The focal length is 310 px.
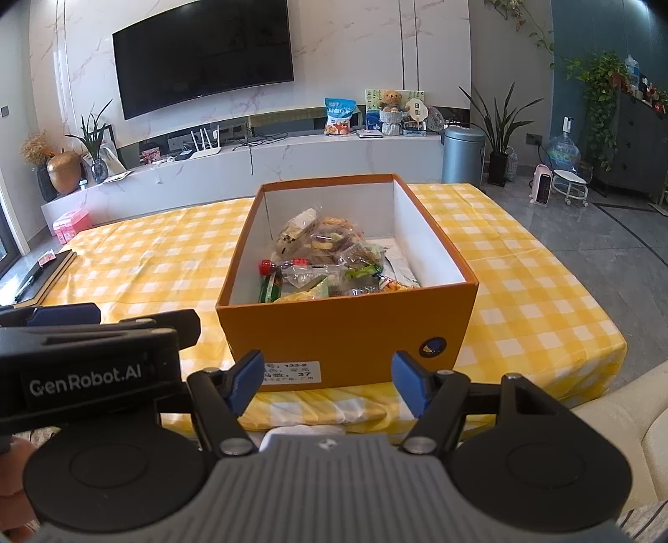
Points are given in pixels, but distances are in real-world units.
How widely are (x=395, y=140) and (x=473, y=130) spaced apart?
49.1 centimetres

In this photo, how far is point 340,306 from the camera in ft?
0.79

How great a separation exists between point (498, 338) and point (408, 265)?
0.561 ft

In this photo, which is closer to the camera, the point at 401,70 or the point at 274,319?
the point at 274,319

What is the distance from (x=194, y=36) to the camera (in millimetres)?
1414

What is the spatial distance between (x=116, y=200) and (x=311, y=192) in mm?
2145

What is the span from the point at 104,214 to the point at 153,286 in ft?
6.99

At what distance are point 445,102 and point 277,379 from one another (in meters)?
2.22

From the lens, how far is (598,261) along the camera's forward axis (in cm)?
115.0

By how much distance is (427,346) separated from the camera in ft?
0.89

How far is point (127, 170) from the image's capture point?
6.401 ft

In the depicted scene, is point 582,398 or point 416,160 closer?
point 582,398

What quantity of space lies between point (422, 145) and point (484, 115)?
63.6 centimetres

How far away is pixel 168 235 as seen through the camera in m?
0.64

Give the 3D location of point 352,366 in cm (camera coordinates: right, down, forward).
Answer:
(2.1, 7.8, 28.5)

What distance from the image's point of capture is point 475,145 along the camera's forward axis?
5.115ft

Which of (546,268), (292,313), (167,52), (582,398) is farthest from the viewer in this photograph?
(167,52)

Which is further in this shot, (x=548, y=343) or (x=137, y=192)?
(x=137, y=192)

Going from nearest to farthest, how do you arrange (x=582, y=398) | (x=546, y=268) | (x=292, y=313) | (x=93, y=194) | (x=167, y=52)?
(x=292, y=313) < (x=582, y=398) < (x=546, y=268) < (x=167, y=52) < (x=93, y=194)

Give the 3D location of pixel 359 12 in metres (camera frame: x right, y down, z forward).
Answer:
(0.189, -1.725, 1.455)

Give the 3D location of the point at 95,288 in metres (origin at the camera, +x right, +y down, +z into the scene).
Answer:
(-0.464, 0.013, 0.498)

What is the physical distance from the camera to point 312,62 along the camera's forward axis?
1669 millimetres

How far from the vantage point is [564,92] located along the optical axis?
163.0 cm
